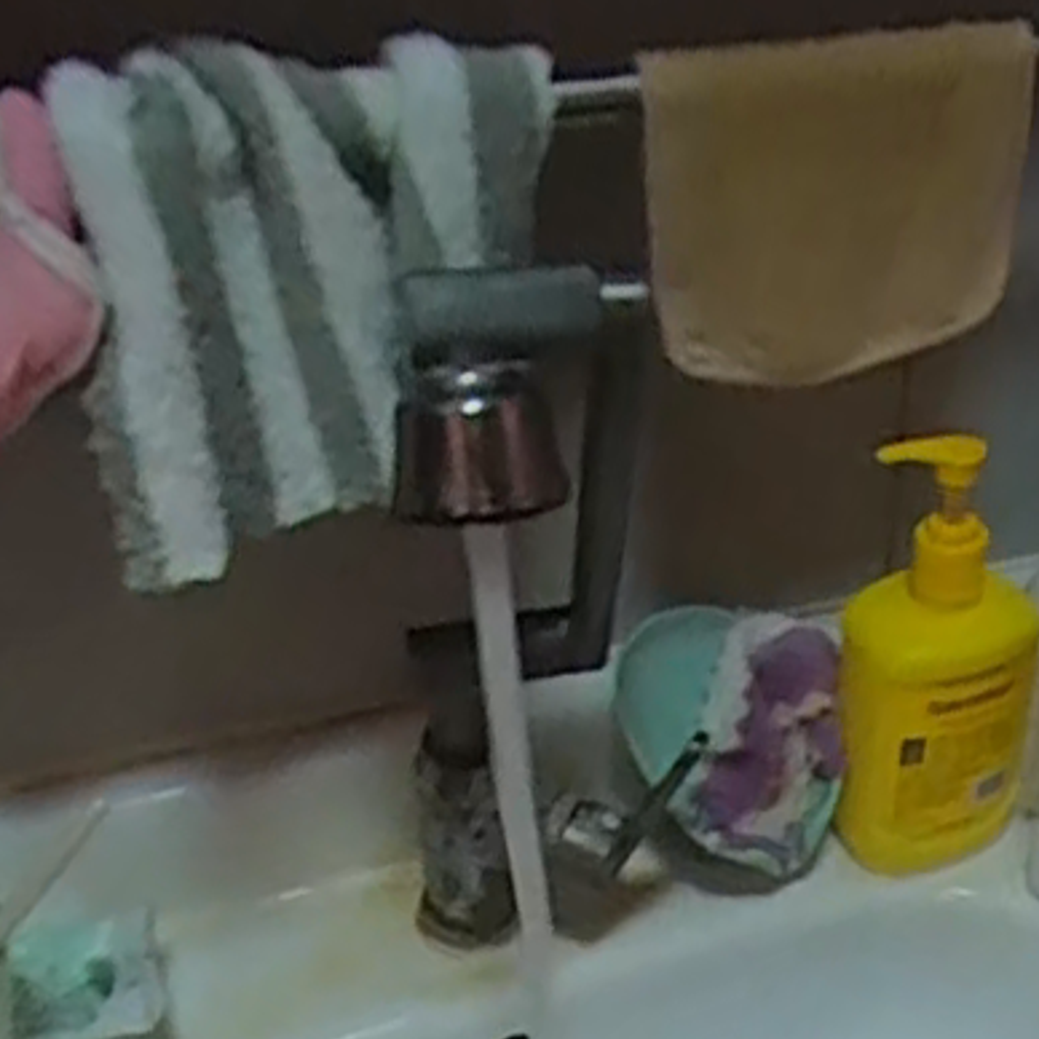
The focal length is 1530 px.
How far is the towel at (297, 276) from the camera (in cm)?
47.2
